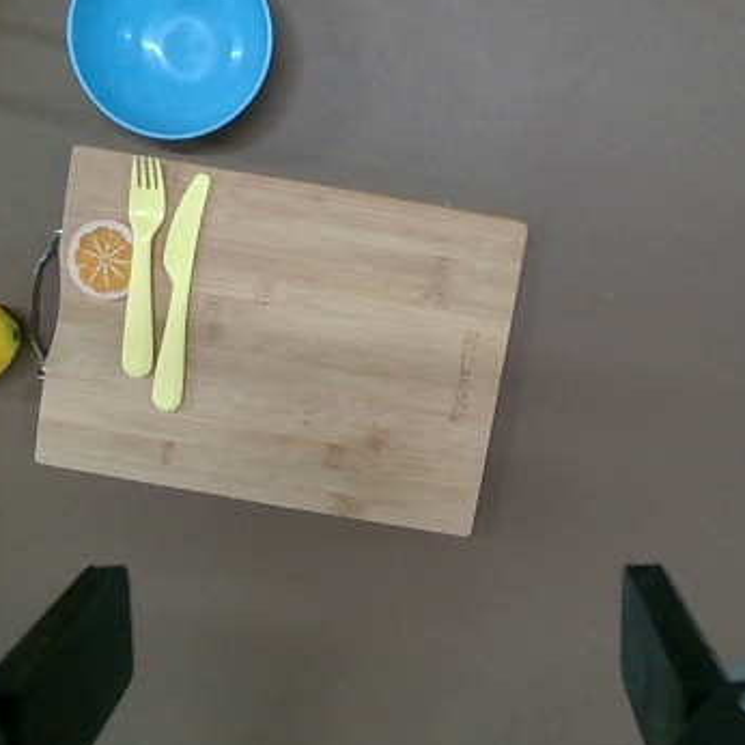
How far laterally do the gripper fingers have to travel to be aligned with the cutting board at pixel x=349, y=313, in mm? Left: 49 mm.
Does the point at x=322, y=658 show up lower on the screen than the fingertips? Yes.
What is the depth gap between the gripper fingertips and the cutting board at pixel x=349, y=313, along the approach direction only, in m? 0.441 m.
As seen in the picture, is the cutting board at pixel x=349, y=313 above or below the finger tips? Above.
